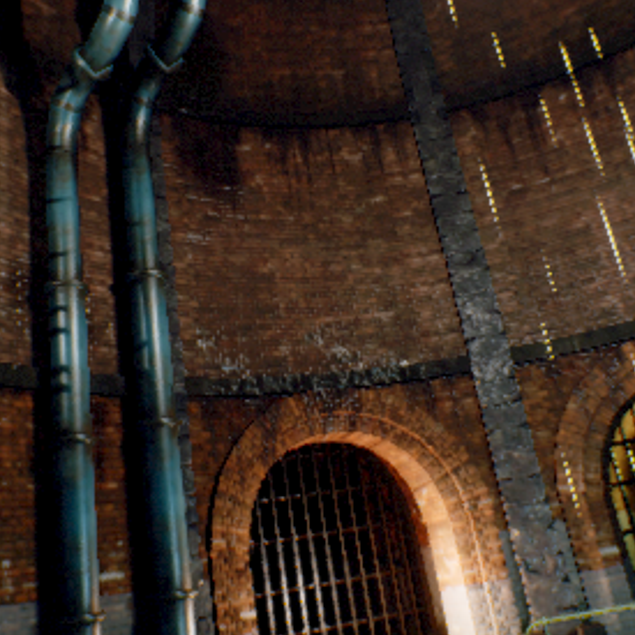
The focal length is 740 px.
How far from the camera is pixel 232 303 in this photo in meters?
11.9

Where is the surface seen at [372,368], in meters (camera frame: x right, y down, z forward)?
(0.90, 0.79, 12.21)

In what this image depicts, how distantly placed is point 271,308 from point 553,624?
6.33m

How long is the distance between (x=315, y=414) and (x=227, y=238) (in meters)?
3.25

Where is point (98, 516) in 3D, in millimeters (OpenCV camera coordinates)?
(-2781, 2475, 9480)

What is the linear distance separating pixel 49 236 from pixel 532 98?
8.94 m

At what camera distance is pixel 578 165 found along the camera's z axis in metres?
12.9

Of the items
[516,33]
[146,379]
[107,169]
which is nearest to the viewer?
[146,379]

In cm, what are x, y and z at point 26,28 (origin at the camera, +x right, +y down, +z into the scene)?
(-443, -442, 1095)

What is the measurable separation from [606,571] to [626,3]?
963cm

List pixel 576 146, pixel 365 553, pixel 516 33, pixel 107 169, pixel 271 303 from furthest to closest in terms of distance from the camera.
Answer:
pixel 365 553 → pixel 516 33 → pixel 576 146 → pixel 271 303 → pixel 107 169

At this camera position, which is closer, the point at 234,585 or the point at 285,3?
the point at 234,585

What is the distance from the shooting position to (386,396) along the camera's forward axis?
12078mm

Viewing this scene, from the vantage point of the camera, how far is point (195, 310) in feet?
37.7

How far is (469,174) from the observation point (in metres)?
13.5

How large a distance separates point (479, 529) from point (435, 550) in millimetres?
1049

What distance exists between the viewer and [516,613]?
441 inches

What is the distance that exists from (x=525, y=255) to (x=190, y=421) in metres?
6.37

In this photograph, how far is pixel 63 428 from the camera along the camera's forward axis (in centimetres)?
892

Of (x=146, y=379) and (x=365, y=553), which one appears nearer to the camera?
(x=146, y=379)

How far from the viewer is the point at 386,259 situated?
1303 centimetres

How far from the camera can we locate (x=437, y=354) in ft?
41.0

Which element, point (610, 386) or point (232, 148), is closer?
point (610, 386)
